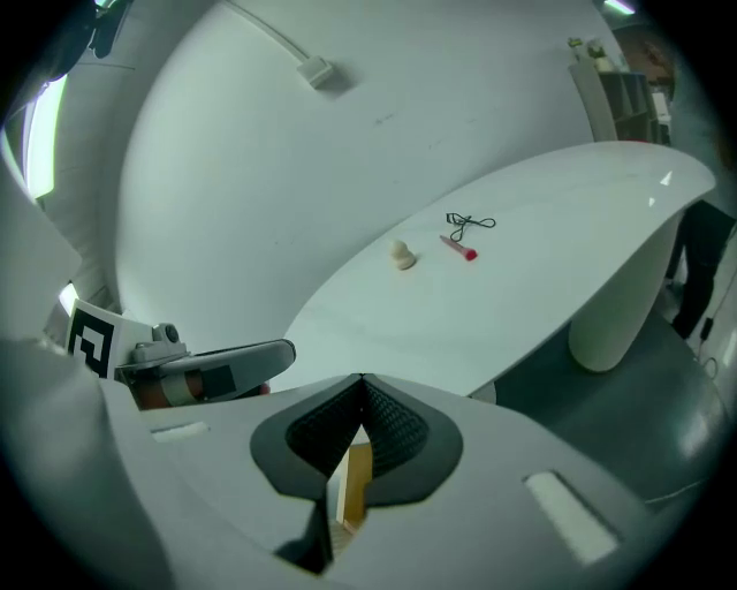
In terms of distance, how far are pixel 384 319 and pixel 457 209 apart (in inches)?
13.50

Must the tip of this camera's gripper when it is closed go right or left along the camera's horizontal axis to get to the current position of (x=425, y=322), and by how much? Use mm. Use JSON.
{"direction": "right", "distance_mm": 79}

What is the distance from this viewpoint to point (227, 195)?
1.712 ft

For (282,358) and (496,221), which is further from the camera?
(496,221)

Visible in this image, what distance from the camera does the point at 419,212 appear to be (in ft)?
1.762

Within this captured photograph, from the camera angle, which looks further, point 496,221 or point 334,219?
point 334,219

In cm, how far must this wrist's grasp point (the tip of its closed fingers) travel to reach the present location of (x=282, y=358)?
6.7

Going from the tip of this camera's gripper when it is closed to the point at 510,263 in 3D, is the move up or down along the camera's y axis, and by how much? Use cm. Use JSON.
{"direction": "up", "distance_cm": 9.0}

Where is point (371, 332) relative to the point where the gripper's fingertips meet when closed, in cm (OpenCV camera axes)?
(1.2, 0.8, 15.4)

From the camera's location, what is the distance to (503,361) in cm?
12.0

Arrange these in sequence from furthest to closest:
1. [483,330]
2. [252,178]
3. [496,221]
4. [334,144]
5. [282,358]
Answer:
[252,178]
[334,144]
[496,221]
[483,330]
[282,358]

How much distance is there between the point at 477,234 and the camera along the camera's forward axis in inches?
10.53

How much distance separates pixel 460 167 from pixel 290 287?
2.667 feet

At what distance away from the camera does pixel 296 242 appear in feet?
2.083

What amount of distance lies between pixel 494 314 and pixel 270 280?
825mm

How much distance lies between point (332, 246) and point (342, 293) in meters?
0.279

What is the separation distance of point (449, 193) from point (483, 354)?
0.564m

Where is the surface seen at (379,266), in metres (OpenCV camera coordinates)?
(0.027, -0.062, 0.415)

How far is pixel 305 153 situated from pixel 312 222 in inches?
9.36

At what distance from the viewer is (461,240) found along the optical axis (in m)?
0.285

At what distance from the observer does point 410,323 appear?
22.5 cm

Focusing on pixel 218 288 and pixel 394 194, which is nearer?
pixel 394 194

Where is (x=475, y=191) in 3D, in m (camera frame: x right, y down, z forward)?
(0.298, -0.280, 0.400)

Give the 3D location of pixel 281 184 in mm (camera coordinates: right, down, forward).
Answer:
(-302, -375, 515)

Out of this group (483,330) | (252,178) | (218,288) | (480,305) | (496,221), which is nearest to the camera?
(483,330)

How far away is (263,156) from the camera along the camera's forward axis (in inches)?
17.83

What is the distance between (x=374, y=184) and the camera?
1.688ft
